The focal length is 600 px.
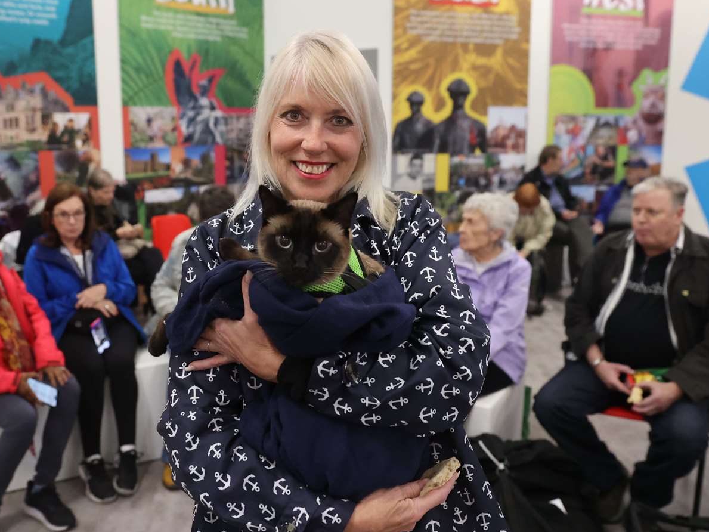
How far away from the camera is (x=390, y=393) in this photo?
111 centimetres

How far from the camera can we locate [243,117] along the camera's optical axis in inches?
267

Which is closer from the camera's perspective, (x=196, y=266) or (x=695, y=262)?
(x=196, y=266)

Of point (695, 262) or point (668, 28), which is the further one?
point (668, 28)

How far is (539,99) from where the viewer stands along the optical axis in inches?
295

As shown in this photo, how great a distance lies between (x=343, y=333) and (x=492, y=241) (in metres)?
2.63

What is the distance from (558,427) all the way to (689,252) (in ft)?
3.58

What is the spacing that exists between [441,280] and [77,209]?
2.89 m

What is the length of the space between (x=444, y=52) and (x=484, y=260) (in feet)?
13.6

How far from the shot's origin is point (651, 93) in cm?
805

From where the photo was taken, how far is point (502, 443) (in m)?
2.88

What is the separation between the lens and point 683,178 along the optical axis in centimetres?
826

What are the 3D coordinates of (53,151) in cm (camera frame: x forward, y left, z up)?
(540, 279, 106)

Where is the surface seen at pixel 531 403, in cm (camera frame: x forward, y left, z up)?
(426, -120, -94)

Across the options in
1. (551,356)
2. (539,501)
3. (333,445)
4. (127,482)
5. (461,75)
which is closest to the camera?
(333,445)

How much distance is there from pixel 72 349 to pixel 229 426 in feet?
8.54

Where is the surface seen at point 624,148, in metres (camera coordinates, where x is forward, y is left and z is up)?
(8.05, -3.47, 1.53)

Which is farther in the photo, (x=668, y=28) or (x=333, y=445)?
(x=668, y=28)

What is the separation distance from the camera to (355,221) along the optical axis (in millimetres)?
1357

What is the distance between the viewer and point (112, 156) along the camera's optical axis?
5.79 m

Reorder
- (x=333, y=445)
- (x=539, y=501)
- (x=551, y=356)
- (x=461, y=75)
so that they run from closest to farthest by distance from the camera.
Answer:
(x=333, y=445) < (x=539, y=501) < (x=551, y=356) < (x=461, y=75)

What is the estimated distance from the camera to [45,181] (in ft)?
17.6

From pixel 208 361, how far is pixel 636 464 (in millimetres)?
2633
